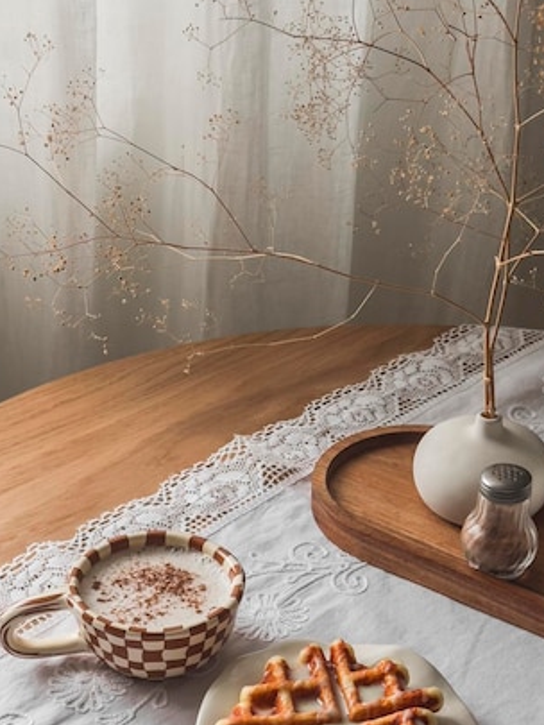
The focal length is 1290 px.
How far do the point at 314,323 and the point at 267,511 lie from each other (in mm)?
991

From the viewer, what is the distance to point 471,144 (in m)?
2.36

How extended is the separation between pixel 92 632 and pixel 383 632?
0.89 ft

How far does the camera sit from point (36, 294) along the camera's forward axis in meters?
2.05

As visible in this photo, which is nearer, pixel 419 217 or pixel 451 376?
pixel 451 376

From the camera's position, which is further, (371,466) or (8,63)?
(8,63)

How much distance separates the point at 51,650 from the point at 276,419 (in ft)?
1.75

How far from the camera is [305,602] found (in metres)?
1.20

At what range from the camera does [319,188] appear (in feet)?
7.33

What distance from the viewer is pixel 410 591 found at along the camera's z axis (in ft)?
4.01

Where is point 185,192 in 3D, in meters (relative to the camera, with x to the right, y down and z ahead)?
(-0.14, -0.28, 2.12)

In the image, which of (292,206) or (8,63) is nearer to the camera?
(8,63)

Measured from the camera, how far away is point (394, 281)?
96.2 inches

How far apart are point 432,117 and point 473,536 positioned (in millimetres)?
1263

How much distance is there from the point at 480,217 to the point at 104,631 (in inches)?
61.6

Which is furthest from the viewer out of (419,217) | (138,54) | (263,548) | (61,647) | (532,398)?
(419,217)

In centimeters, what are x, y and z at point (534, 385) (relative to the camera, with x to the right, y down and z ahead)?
(34, 3, 165)

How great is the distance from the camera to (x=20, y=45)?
1883 mm

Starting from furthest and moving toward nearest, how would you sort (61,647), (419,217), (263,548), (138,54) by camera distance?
(419,217) → (138,54) → (263,548) → (61,647)

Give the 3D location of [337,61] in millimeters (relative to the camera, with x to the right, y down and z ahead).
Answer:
(109, -499, 2166)

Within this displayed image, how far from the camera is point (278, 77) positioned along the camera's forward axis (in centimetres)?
215

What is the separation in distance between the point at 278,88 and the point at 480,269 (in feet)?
1.88

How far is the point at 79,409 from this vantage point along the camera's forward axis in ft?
5.15
